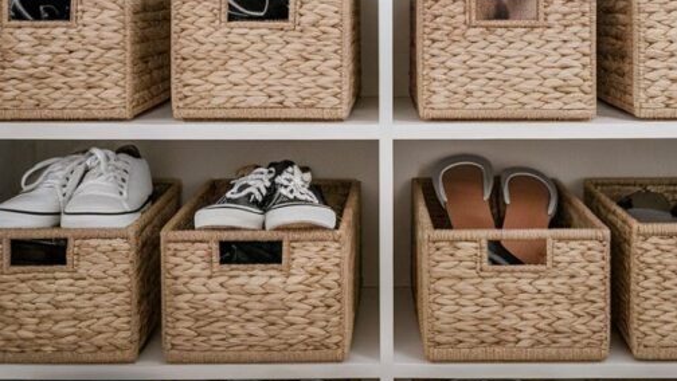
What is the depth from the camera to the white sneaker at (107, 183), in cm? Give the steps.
Edges: (67, 197), (152, 197)
Physical span parallel to the image plane ≈ 16.0 cm
Span in pixels = 152 − 67 = 85 px
Focal length ≈ 890 px
Depth = focal length × physical span / span in pixels = 890 × 16.0 / 85 = 167.5 cm
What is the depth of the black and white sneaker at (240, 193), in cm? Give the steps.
Edges: (194, 227), (283, 164)
Physical span parallel to the image plane ≈ 20.0 cm
Span in pixels = √((283 − 194)² + (227 − 164)²) = 109 px
Depth = focal length × physical span / span in pixels = 890 × 20.0 / 109 = 163.3 cm
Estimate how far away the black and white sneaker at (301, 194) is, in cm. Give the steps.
Edges: (265, 216), (336, 216)
Physical span parallel to the image plane ≈ 13.1 cm
Span in pixels = 336 − 265 = 71 px
Depth = focal length × physical span / span in pixels = 890 × 13.1 / 71 = 164.2 cm
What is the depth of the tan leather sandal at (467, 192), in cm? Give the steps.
Edges: (463, 155), (463, 230)
Physical span parallel to the image plane ≈ 15.9 cm
Span in pixels = 230 − 155 = 75 px
Depth = focal length × physical span / span in pixels = 890 × 15.9 / 75 = 188.7 cm
